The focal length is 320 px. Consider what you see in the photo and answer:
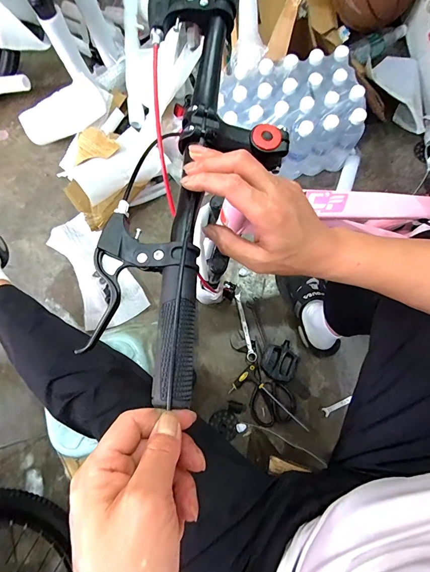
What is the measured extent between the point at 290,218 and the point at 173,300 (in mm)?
129

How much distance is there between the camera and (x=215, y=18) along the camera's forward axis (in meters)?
0.35

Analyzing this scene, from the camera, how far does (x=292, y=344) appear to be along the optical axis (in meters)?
0.87

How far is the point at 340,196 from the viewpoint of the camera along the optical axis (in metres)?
0.51

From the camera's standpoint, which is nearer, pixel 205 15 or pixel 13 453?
pixel 205 15

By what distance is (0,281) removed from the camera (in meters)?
0.64

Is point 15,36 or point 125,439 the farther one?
point 15,36

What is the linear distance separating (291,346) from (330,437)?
240 mm

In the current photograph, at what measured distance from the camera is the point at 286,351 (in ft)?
2.82

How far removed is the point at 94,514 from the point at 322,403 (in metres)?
0.76

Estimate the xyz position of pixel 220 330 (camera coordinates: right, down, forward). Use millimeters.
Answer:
(15, 120, 866)

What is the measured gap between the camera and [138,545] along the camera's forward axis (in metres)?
0.17

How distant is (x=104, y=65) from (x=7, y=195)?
19.29 inches

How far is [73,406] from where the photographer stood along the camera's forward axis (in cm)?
56.1

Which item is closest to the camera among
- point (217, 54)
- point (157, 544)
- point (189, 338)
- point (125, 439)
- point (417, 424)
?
point (157, 544)

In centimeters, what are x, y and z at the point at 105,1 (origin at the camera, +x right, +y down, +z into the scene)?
(-37.1, -96.4, 109.9)

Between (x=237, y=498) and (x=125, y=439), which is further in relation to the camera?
(x=237, y=498)

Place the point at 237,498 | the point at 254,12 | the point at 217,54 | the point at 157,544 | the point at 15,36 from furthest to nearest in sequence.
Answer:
the point at 254,12 → the point at 15,36 → the point at 237,498 → the point at 217,54 → the point at 157,544

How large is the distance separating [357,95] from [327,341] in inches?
23.23

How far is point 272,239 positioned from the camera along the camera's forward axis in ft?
0.97

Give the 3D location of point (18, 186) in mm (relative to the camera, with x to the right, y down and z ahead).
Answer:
(-597, -304, 986)

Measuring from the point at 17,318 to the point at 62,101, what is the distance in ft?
2.13

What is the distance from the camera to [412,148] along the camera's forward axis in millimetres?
986
